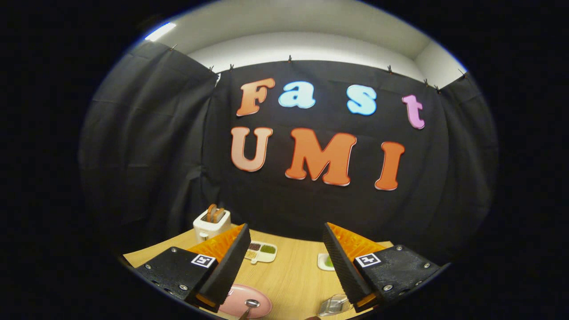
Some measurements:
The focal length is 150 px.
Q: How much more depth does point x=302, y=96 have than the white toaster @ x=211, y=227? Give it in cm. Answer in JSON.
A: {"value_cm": 35.6}
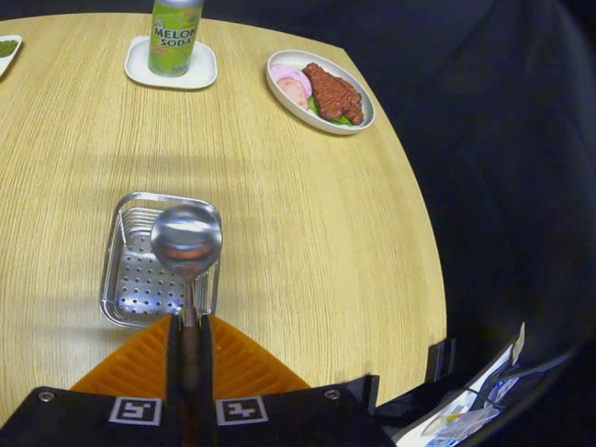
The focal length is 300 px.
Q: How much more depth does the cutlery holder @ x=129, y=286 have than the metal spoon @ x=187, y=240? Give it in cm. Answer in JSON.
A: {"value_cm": 7.2}
